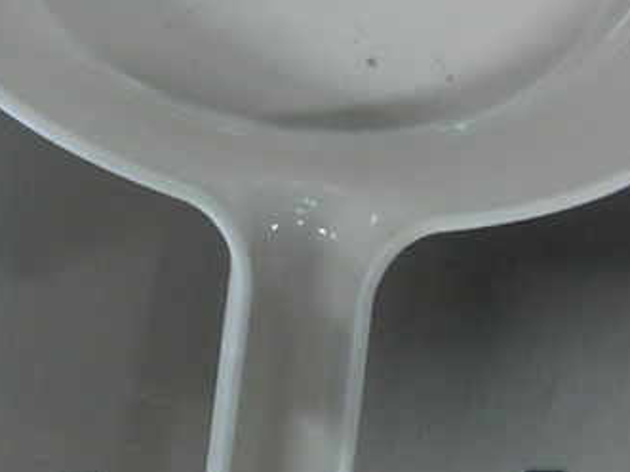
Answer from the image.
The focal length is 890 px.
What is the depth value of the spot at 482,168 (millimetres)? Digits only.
226
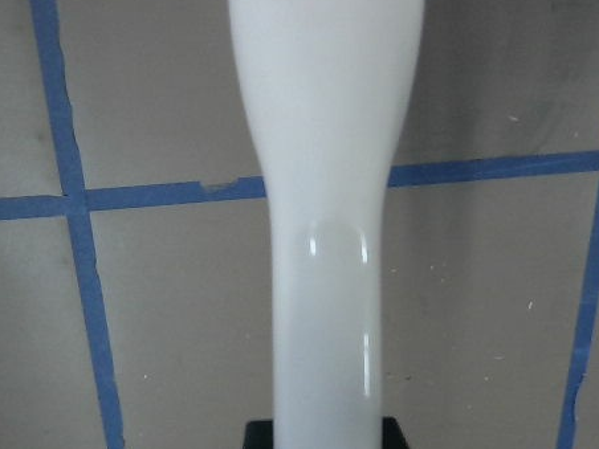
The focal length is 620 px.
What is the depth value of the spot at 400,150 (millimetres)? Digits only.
274
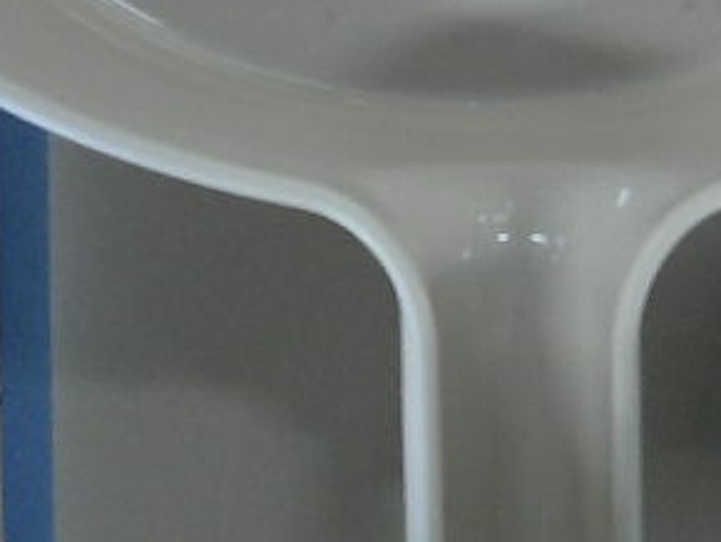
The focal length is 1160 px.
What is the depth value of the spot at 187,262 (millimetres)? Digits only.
218
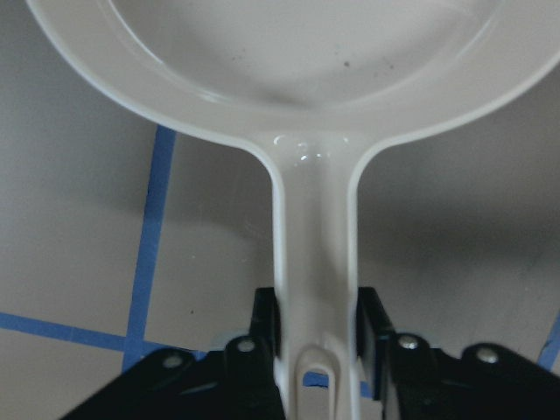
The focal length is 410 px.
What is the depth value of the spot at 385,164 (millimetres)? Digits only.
210
